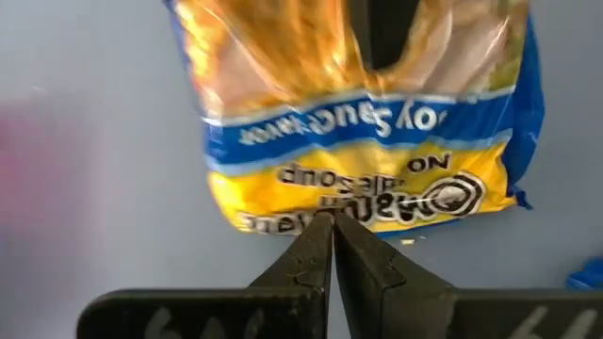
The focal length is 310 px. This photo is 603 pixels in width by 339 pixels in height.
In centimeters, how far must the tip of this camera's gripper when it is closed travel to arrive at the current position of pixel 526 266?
7.9

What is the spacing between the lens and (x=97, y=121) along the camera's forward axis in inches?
7.41

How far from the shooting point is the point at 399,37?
86 millimetres

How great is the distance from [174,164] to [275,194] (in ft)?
0.289

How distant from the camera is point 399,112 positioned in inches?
3.72

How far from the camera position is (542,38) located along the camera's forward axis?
0.422 feet

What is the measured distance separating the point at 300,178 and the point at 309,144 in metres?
0.012

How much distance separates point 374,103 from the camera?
0.094 m

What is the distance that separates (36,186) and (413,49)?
23.4cm

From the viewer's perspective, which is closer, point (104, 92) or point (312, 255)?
point (312, 255)

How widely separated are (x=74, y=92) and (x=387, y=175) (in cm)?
20.8

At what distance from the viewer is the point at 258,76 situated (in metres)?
0.093

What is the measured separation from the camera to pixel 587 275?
103 millimetres

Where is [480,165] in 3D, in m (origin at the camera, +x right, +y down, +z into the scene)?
(0.058, -0.002, 0.101)

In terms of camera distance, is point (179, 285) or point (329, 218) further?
point (179, 285)

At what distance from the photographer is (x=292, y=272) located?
0.064 m

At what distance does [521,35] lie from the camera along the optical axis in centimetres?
8.9

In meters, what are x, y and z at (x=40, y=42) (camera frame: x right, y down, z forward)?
(-0.186, -0.091, 0.213)

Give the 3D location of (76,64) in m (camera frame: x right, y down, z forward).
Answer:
(-0.151, -0.072, 0.200)

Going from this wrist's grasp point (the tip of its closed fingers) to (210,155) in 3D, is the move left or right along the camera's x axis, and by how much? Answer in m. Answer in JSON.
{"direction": "left", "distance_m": 0.042}

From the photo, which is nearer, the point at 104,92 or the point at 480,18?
the point at 480,18

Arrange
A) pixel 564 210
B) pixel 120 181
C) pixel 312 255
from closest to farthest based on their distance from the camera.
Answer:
1. pixel 312 255
2. pixel 564 210
3. pixel 120 181

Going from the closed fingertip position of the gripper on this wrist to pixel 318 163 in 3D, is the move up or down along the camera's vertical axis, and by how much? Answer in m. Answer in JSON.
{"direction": "up", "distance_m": 0.022}

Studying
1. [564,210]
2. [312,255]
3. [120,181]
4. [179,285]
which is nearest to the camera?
[312,255]

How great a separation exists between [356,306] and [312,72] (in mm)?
67

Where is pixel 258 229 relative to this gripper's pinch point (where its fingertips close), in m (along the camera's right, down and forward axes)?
(-0.027, 0.002, 0.001)

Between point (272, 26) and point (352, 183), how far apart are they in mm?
55
